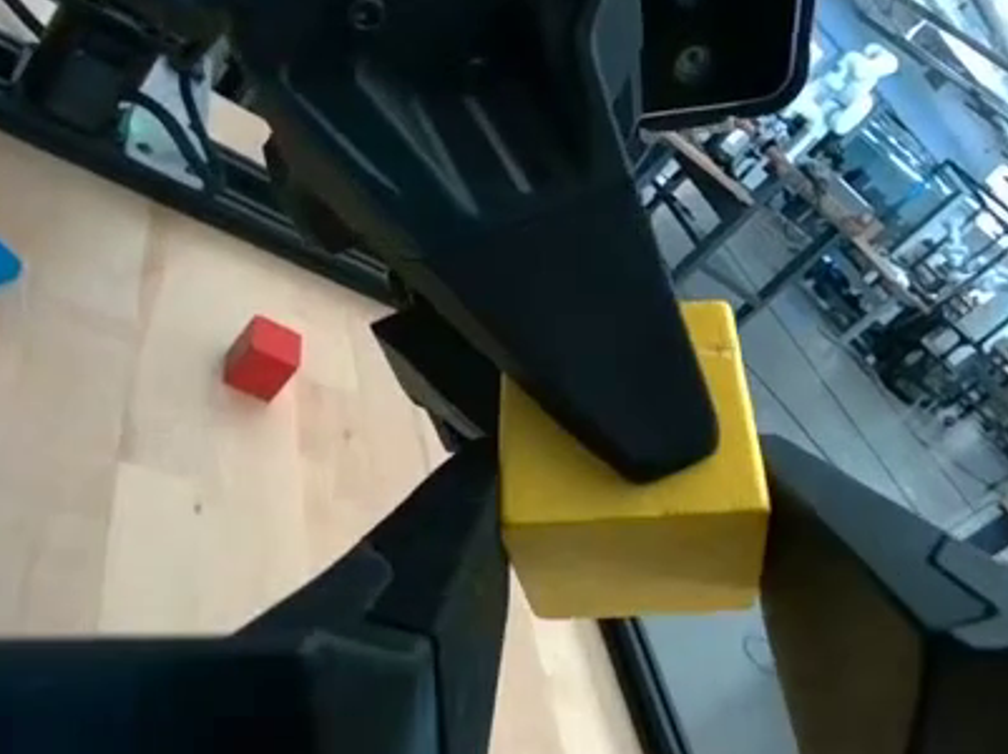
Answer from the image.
Operator: Adding atmospheric haze in post, where far objects fade toward gray, which of the red cube near (x=265, y=353) or the yellow block near (x=627, y=549) would fade more toward gray?
Robot: the red cube
Operator: After rotating the frame by 180°, which direction from the red cube near (x=265, y=353), left or right, would you look to find the yellow block near (x=627, y=549)?
Robot: left
Operator: Reading the objects left to right like words in a sentence, does the yellow block near (x=627, y=549) come after or before the red cube near (x=265, y=353)?
Robot: after
Operator: To focus on the red cube near (x=265, y=353) instead of the yellow block near (x=627, y=549), should a photographer set the lens farther or nearer?
Robot: farther
